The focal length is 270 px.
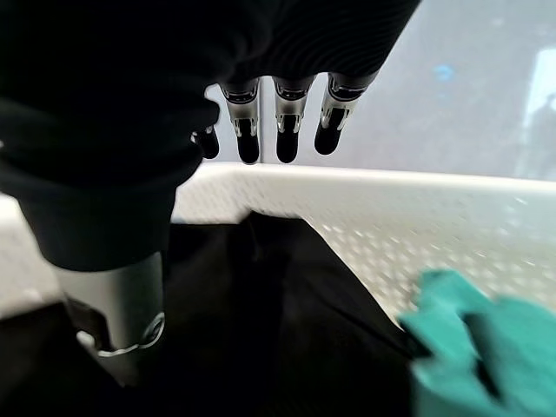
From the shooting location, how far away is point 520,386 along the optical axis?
0.129 m

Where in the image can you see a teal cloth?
(473,334)

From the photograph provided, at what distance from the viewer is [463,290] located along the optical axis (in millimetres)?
218

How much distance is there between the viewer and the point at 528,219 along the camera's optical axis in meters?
0.210

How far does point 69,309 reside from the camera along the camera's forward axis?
0.075m

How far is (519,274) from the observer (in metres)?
0.220

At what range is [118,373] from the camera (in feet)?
0.333

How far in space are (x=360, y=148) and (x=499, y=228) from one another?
30.3cm

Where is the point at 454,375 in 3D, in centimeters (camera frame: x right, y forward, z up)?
(11.2, 16.2, -9.1)

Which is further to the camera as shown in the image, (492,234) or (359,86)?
(492,234)

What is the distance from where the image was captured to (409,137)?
45.2 centimetres

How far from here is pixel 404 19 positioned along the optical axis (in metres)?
0.071

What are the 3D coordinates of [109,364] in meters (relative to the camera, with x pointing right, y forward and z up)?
(-0.054, 0.095, -0.049)

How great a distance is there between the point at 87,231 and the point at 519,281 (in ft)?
0.964

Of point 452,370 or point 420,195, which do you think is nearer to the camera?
point 452,370

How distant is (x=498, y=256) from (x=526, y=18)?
35.8 centimetres

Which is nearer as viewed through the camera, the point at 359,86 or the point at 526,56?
the point at 359,86

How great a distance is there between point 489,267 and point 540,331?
0.080m
